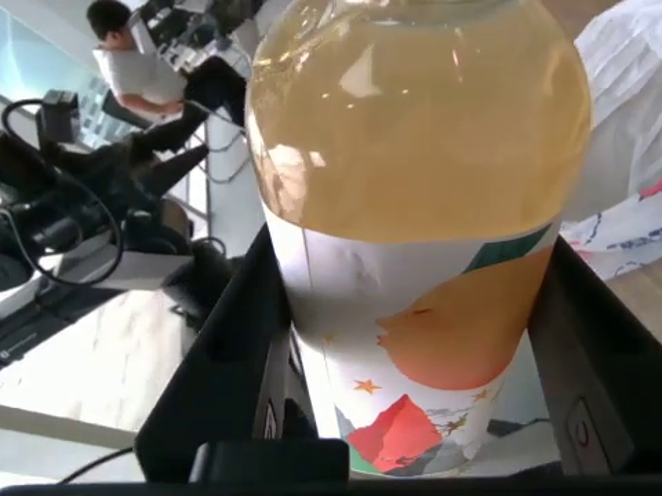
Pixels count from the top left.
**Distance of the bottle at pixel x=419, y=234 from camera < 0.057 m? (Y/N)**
N.

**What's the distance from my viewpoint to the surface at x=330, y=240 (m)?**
Approximately 0.077 m.

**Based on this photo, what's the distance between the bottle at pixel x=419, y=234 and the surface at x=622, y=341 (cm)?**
Approximately 4.3 cm.

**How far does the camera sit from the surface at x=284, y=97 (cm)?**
Approximately 7.6 cm.

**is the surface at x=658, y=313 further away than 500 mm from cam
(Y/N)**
N.

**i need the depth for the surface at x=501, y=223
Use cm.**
Approximately 7.3 cm.

